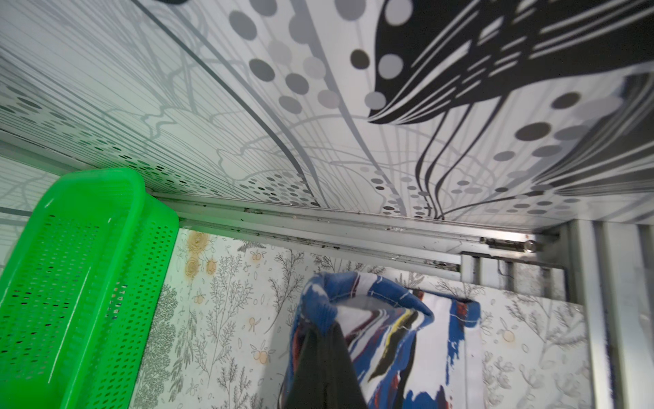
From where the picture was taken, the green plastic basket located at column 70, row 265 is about 414 millimetres away.
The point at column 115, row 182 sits 352 millimetres from the camera.
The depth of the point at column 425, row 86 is 113 millimetres.
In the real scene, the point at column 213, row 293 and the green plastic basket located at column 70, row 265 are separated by 306 millimetres, point to point.
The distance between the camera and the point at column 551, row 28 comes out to 79 millimetres.
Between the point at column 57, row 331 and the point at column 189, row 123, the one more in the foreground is the point at column 189, row 123.
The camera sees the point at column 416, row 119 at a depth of 136 millimetres.
